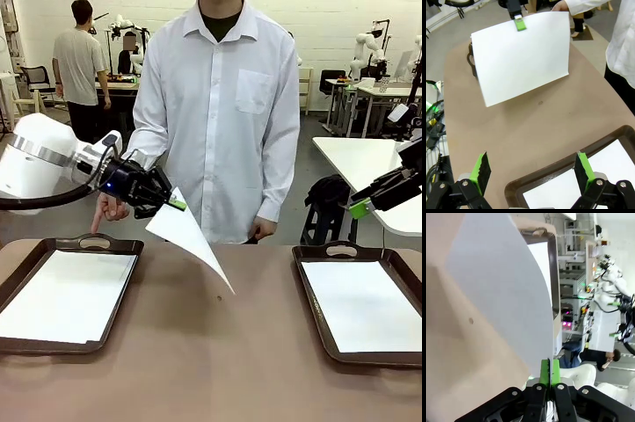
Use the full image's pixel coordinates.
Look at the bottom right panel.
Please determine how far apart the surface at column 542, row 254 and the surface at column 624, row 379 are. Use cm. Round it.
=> Looks like 418 centimetres.
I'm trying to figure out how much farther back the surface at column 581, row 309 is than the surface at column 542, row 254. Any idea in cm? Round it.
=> Roughly 178 centimetres farther from the camera.
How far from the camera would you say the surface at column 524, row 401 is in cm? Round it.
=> Around 9 centimetres.
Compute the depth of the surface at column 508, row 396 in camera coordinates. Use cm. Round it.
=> Its depth is about 9 centimetres.
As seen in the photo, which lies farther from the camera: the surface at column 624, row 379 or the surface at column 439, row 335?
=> Looks like the surface at column 624, row 379.
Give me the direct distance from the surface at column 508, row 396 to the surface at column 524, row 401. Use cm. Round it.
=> I get 1 centimetre.
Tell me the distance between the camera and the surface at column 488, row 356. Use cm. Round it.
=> Roughly 40 centimetres.
